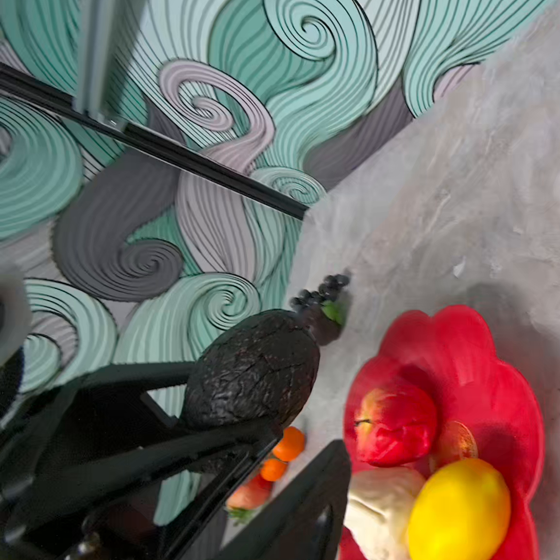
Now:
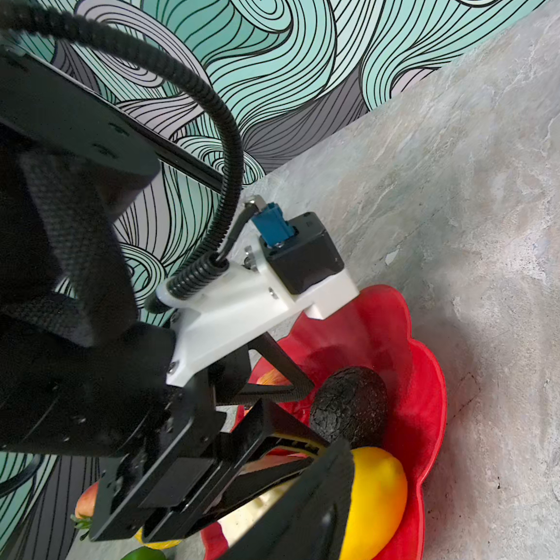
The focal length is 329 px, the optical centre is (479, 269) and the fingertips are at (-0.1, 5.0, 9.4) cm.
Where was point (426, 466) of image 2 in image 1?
[531, 480]
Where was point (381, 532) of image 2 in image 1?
[491, 539]
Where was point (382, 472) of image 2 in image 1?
[486, 484]
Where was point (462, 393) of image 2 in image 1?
[550, 406]
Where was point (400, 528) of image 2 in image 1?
[509, 537]
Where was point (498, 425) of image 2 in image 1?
out of view
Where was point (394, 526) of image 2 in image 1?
[502, 534]
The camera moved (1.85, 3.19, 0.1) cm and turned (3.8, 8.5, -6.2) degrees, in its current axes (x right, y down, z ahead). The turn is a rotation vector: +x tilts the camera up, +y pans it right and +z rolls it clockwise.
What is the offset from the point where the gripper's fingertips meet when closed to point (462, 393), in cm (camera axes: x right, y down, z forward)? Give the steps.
Same point in image 1: (550, 406)
Lens distortion: small
Without the rotation = (550, 406) rotated by (-3.8, -8.5, 6.2) degrees = (485, 434)
Shift in y = 434 - 393 = 41 px
Pixels from centre = 434 - 269 = 165 px
Depth = (focal length * move down - pixels from centre * move ahead) / shift = (329 * 3.19 - 165 * 0.1) / 41 = (1049.51 - 16.5) / 41 = 1033.01 / 41 = 25.2 cm
Right of the camera: about -1.3 cm
Down from the camera: about 8.8 cm
Offset = (right, down, depth) - fingertips = (-1.3, 8.8, 25.2) - (-0.1, 5.0, 9.4) = (-1.2, 3.8, 15.8) cm
Between the fingers? no
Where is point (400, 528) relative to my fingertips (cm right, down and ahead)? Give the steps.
Same point in image 1: (509, 537)
Lens distortion: small
Without the rotation = (509, 537) rotated by (-3.8, -8.5, 6.2) degrees = (428, 576)
Shift in y = 576 - 528 = 48 px
Pixels from centre = 576 - 269 = 307 px
Depth = (focal length * move down - pixels from centre * move ahead) / shift = (329 * 3.19 - 307 * 0.1) / 48 = (1049.51 - 30.7) / 48 = 1018.81 / 48 = 21.2 cm
Right of the camera: about -5.1 cm
Down from the camera: about 15.7 cm
Offset = (right, down, depth) - fingertips = (-5.1, 15.7, 21.2) - (-0.1, 5.0, 9.4) = (-5.0, 10.7, 11.8) cm
Between the fingers? no
